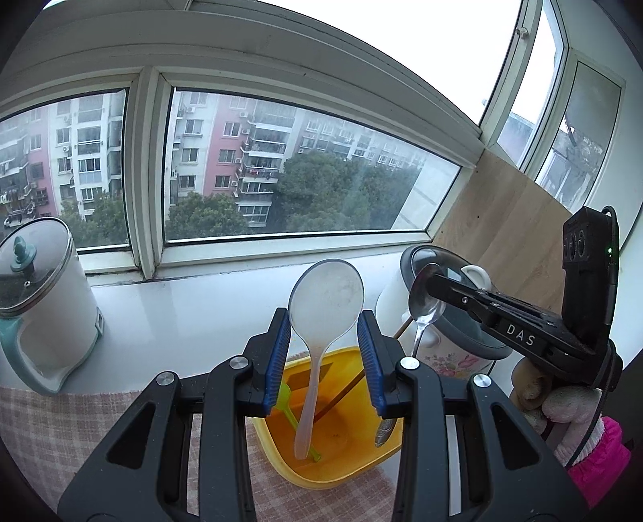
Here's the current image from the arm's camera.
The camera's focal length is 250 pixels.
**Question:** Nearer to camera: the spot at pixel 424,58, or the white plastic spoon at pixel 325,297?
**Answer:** The white plastic spoon at pixel 325,297

